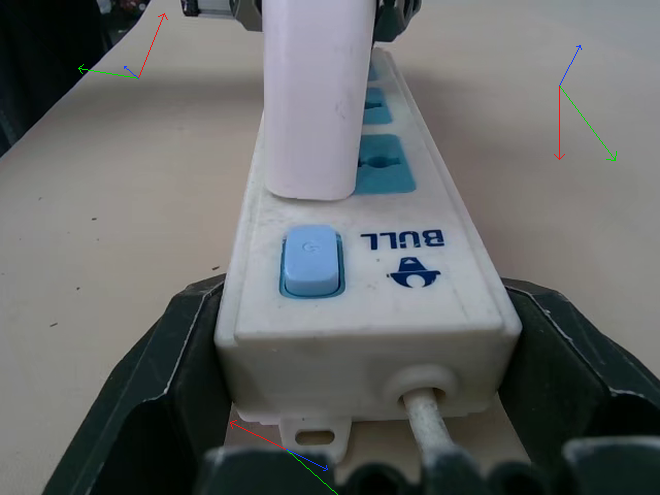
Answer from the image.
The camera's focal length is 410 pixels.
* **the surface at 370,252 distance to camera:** 8 cm
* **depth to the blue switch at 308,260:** 8 cm
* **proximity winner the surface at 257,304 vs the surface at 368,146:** the surface at 257,304
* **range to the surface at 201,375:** 7 cm
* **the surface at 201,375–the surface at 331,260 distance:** 3 cm
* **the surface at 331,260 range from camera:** 8 cm
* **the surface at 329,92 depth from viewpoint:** 8 cm
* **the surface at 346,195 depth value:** 10 cm
